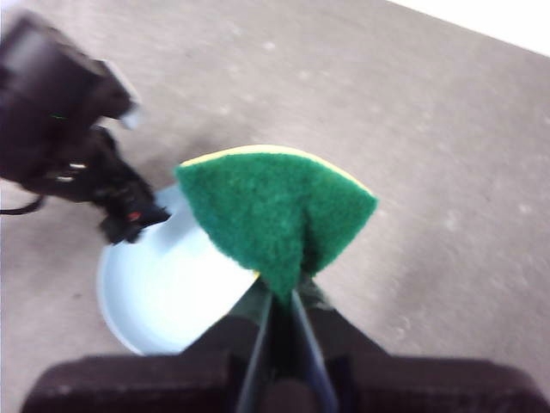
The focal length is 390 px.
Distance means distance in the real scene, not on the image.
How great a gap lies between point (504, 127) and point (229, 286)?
1.297 ft

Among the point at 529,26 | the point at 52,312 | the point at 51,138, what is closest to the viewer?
the point at 51,138

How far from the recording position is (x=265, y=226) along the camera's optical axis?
110mm

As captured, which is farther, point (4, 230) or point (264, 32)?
point (264, 32)

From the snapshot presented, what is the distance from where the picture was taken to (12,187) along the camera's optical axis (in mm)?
469

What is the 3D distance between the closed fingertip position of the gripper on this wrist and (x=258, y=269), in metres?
0.021

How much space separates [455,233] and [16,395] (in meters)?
0.461

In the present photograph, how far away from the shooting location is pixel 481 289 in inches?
15.43

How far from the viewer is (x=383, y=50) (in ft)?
1.883

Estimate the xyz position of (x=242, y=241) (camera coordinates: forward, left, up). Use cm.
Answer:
(11.3, 1.1, -1.1)

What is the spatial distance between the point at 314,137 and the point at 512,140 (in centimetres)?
24.6

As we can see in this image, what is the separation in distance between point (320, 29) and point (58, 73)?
1.472ft

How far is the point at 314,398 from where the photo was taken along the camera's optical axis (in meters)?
0.064

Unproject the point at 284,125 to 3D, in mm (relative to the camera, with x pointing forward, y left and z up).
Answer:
(507, -4, 105)

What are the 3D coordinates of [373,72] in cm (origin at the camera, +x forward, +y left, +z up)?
(55.1, -13.0, 18.8)

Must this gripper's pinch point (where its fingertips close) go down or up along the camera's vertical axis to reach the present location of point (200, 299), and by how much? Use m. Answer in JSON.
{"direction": "down", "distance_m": 0.069}

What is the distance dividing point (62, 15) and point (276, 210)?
709mm

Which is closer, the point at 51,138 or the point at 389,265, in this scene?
the point at 51,138

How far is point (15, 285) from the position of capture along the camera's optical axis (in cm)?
40.6

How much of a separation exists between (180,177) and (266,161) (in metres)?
0.026

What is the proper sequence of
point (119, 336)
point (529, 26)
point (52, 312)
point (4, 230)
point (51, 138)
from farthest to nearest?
point (529, 26), point (4, 230), point (52, 312), point (119, 336), point (51, 138)

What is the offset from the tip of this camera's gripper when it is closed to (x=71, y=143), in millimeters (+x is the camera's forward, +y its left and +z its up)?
(148, 152, 71)

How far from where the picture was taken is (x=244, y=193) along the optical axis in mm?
109

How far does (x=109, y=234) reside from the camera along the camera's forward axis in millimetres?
354

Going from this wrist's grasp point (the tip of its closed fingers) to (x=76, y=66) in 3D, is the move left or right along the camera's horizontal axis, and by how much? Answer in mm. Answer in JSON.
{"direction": "left", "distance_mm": 133}

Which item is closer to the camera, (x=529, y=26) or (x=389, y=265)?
(x=389, y=265)

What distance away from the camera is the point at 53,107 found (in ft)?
0.843
